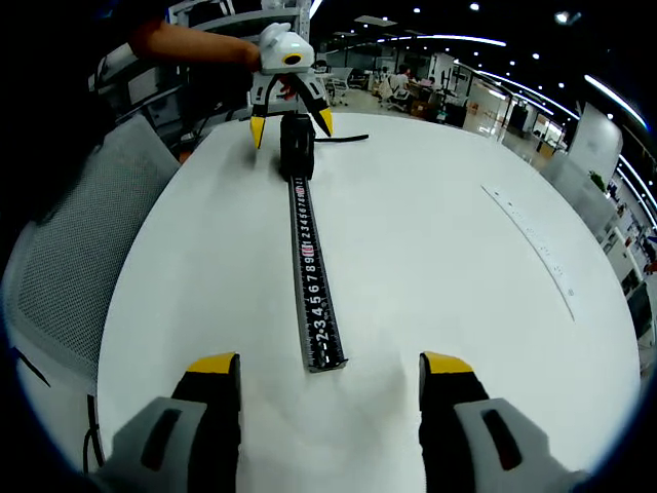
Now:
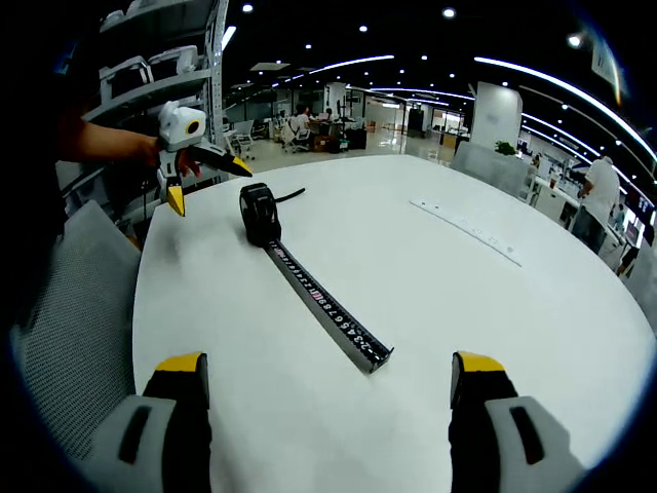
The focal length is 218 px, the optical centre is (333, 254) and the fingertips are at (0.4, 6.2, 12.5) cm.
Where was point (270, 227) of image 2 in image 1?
[302, 162]
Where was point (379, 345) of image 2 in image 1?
[337, 346]
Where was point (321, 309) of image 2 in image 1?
[301, 271]
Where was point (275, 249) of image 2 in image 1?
[298, 186]
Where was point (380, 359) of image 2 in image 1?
[329, 364]
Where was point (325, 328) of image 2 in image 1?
[296, 295]
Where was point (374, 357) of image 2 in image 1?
[324, 358]
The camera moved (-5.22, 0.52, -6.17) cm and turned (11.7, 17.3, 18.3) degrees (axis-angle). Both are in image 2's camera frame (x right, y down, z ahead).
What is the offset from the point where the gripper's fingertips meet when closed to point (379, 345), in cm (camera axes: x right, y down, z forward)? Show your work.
Match in image 1: (337, 346)
Lens distortion: small
Without the rotation = (337, 346) rotated by (-11.7, -17.3, -18.3) degrees = (308, 411)
Parallax in x = 308 - 379 = -71 px
Pixels from centre = 308 - 333 = -25 px
Depth = (focal length × move right - pixels from centre × move ahead) / parallax = (218 × (-5.22) - (-25) × (-6.17)) / (-71) = (-1137.96 - 154.25) / (-71) = -1292.21 / (-71) = 18.2 cm
Right of the camera ≈ 4.2 cm
Down from the camera ≈ 8.3 cm
Offset = (right, down, depth) - fingertips = (4.2, 8.3, 18.2) - (0.4, 6.2, 12.5) = (3.8, 2.1, 5.7) cm
Is that point where the fingertips would close? no
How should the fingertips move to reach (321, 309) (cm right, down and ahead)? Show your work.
Match in image 1: (301, 271)
Lens distortion: small
Without the rotation = (301, 271) rotated by (-11.7, -17.3, -18.3) degrees = (242, 343)
Parallax in x = 242 - 321 = -79 px
Pixels from centre = 242 - 333 = -91 px
Depth = (focal length × move right - pixels from centre × move ahead) / parallax = (218 × (-5.22) - (-91) × (-6.17)) / (-79) = (-1137.96 - 561.47) / (-79) = -1699.43 / (-79) = 21.5 cm
Right of the camera ≈ -1.2 cm
Down from the camera ≈ 5.6 cm
Offset = (right, down, depth) - fingertips = (-1.2, 5.6, 21.5) - (0.4, 6.2, 12.5) = (-1.6, -0.6, 9.0) cm
Is that point where the fingertips would close? no
